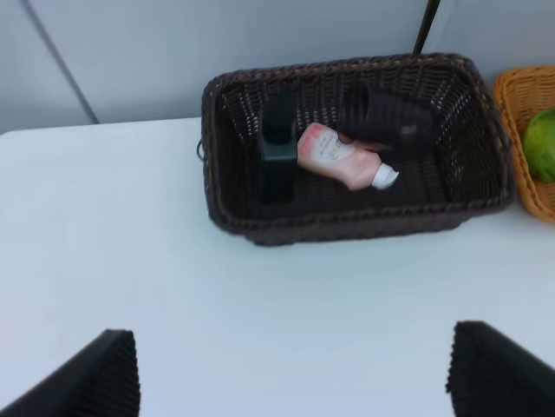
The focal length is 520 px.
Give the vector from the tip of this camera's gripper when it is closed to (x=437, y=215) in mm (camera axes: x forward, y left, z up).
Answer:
(358, -138, 26)

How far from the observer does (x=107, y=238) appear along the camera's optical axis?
58.3 cm

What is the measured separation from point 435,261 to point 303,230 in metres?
0.178

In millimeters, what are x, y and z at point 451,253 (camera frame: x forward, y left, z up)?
(577, -185, -46)

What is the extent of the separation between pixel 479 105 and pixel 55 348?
49.3cm

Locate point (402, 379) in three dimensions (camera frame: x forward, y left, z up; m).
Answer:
(0.518, -0.118, -0.164)

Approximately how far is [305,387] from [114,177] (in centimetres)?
32.1

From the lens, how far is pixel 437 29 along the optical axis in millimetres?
575

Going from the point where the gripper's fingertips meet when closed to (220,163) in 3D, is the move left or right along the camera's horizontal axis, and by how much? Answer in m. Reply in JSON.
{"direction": "left", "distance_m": 0.064}

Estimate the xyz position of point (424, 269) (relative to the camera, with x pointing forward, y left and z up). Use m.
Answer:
(0.569, -0.153, -0.063)

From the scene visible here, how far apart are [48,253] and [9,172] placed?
120mm

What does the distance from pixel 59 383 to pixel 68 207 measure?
0.547 m

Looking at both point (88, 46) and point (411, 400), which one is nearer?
point (411, 400)

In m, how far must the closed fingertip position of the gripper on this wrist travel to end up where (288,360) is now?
0.419

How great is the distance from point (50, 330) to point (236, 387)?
19.8 cm

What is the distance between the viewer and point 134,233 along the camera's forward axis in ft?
1.923

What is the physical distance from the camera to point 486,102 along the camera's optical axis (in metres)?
0.540

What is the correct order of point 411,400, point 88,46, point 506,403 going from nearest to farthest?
point 506,403 → point 411,400 → point 88,46

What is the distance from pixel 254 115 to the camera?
23.43 inches

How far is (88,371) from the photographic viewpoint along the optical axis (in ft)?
0.317

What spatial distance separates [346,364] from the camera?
0.524 metres

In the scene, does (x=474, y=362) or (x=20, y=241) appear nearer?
(x=474, y=362)

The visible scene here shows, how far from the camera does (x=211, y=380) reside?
516mm

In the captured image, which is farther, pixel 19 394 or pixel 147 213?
pixel 147 213

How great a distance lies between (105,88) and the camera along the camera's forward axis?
2.041 ft

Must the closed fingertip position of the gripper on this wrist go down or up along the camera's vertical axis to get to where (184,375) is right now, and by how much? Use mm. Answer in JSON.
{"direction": "down", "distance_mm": 131}

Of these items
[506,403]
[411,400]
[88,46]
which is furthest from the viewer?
[88,46]
